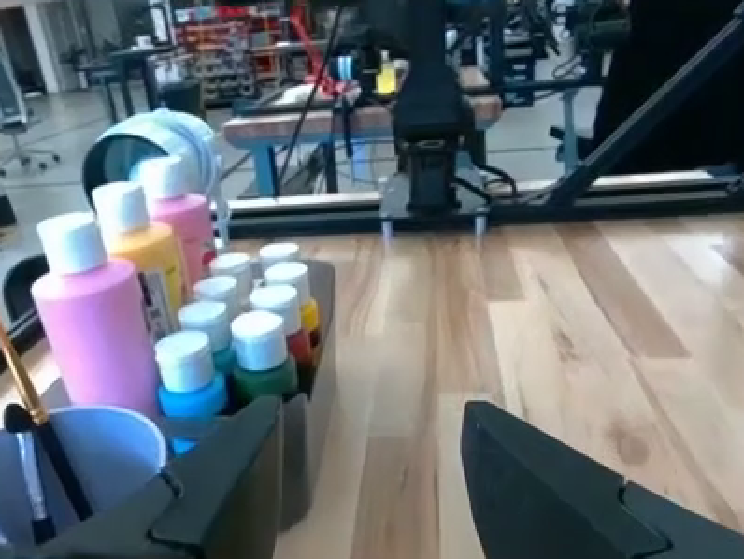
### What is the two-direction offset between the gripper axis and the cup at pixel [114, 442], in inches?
left: 3.2 in / down: 1.9 in

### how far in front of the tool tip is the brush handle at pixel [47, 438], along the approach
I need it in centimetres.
7.9 cm

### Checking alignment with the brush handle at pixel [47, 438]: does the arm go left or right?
left

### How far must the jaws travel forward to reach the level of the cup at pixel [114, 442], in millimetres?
82 mm

